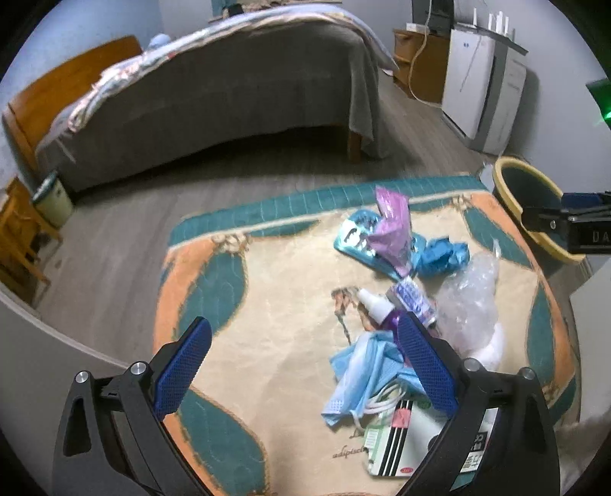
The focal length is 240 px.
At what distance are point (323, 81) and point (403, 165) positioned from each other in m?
0.400

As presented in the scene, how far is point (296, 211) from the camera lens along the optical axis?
11.71 inches

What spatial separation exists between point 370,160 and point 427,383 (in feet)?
2.616

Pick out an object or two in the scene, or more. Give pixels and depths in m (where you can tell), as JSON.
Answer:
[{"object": "small bin", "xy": [53, 198]}, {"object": "small purple spray bottle", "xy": [376, 307], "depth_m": 0.208}, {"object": "striped box", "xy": [393, 435], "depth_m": 0.136}, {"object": "clear plastic bag", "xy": [469, 301]}, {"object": "purple wrapper", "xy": [391, 228], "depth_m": 0.231}, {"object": "blue face mask", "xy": [363, 377], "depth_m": 0.163}]

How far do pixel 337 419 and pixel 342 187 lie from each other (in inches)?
11.06

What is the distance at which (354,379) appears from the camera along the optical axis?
16.2cm

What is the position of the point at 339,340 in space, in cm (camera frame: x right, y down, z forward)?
(3.2, 8.4, 21.1)

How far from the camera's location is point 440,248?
21.8 cm

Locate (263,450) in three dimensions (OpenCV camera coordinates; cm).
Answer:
(-3.8, 17.6, 15.0)

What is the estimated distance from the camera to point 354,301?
0.766ft

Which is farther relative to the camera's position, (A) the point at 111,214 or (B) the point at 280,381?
(A) the point at 111,214

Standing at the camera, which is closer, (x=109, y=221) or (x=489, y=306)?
(x=489, y=306)

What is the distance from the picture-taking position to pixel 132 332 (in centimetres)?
45.8

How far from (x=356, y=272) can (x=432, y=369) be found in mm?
182

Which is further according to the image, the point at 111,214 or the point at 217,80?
the point at 111,214

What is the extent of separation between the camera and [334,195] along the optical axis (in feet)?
1.003

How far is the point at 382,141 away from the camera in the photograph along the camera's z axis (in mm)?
826

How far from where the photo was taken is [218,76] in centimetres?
51.7
